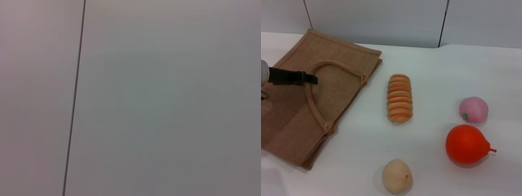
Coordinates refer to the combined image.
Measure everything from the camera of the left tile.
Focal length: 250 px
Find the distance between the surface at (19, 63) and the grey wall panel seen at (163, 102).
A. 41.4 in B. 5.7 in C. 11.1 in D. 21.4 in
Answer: C
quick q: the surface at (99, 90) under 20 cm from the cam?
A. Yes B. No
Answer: B
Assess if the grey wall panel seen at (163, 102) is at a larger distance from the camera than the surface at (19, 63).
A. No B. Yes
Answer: A
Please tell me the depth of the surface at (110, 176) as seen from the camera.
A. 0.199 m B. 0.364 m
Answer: B
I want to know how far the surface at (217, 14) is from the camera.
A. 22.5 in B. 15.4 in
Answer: B
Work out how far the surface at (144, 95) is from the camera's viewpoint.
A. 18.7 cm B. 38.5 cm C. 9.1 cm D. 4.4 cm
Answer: B
